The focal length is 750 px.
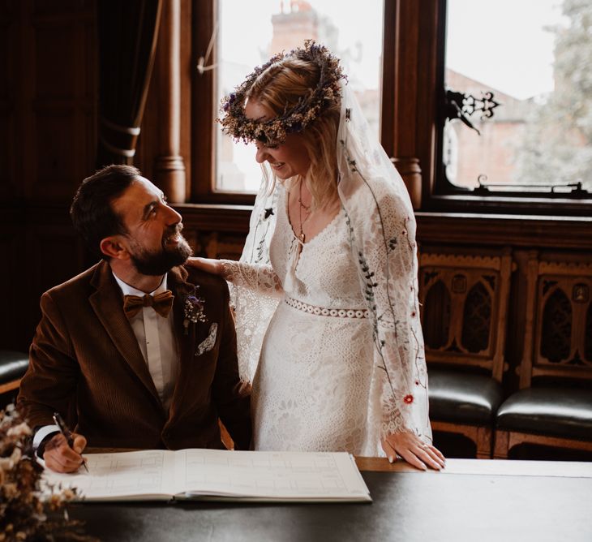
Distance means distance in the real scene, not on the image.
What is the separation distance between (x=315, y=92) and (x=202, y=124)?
2.44 meters

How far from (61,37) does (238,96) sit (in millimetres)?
2714

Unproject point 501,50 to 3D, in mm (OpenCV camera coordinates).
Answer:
(1068, -1144, 3877)

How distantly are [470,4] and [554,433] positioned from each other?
2236 millimetres

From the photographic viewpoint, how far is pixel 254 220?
8.37ft

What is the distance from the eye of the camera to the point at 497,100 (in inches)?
154

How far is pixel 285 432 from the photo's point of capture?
216 centimetres

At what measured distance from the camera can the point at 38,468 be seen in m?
1.25

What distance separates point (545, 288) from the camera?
3652 mm

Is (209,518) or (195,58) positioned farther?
(195,58)

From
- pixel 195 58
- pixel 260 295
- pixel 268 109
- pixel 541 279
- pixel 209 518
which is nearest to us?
pixel 209 518

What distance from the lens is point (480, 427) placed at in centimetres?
308

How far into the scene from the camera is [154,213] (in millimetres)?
2041

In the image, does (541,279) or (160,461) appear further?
(541,279)

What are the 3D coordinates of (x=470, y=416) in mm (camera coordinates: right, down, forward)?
(721, 600, 3076)

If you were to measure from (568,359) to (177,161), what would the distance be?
2.36m

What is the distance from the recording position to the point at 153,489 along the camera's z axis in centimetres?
147

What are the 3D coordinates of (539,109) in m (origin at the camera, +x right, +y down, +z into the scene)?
(1.26, -0.83, 3.85)

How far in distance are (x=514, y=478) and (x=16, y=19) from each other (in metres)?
4.09

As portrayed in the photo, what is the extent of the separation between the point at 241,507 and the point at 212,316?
0.80m

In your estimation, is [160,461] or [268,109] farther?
[268,109]

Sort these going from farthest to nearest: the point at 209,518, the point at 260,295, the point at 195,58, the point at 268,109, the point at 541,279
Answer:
the point at 195,58, the point at 541,279, the point at 260,295, the point at 268,109, the point at 209,518

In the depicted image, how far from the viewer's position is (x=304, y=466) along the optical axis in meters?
1.63
